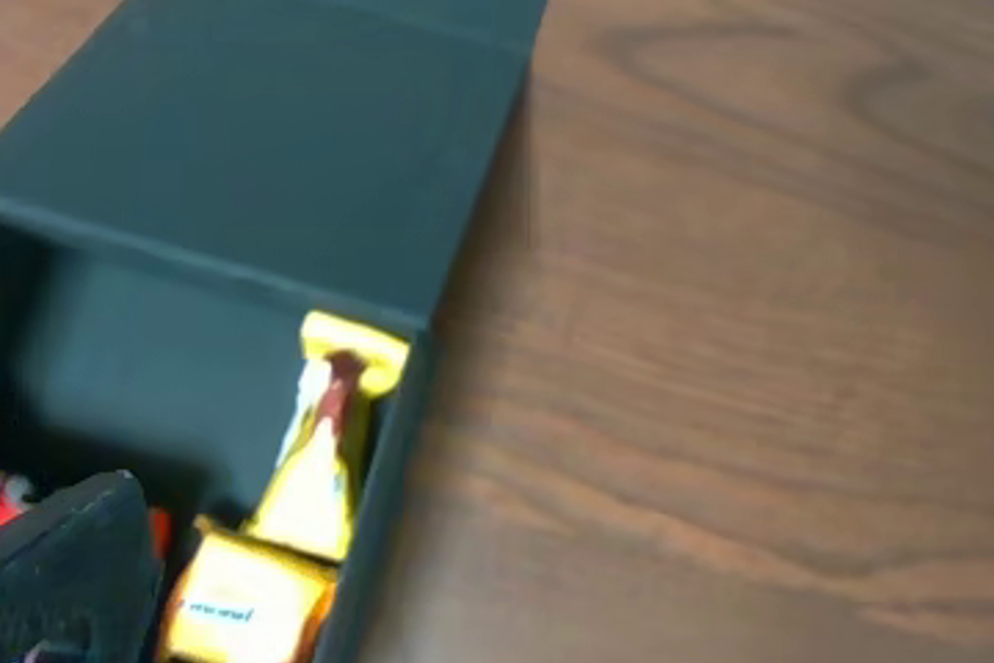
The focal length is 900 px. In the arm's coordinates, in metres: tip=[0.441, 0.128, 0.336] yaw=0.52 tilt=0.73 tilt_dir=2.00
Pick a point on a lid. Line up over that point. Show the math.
Lid: at (294, 92)
Where the gripper would land: (518, 498)
Gap right in the image ≈ -0.112 m
Gap up in the image ≈ 0.184 m
Image right, in the arm's axes = (cos(yaw), sin(yaw)) = (cos(0.52), sin(0.52)) = (0.868, 0.497)
Image up, in the arm's axes = (-sin(yaw), cos(yaw)) = (-0.497, 0.868)
Move = gap right × image right + gap up × image up = -0.112 × (0.868, 0.497) + 0.184 × (-0.497, 0.868) = (-0.189, 0.104) m
New position = tip + move = (0.441, 0.128) + (-0.189, 0.104) = (0.252, 0.232) m
Distance to move = √((-0.189)² + 0.104²) = 0.216 m
Lined up before the move (within 0.02 m)? 0.216 ≥ 0.02, so no
